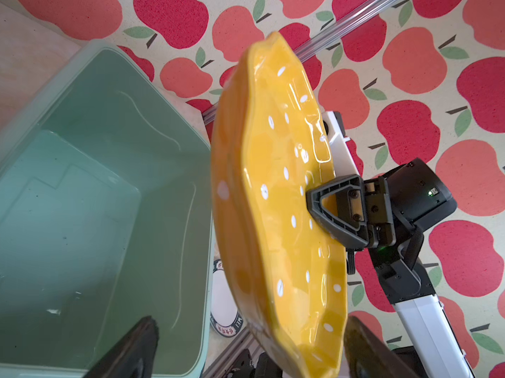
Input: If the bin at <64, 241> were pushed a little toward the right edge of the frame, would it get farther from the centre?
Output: no
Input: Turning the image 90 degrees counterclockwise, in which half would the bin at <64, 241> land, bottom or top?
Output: bottom
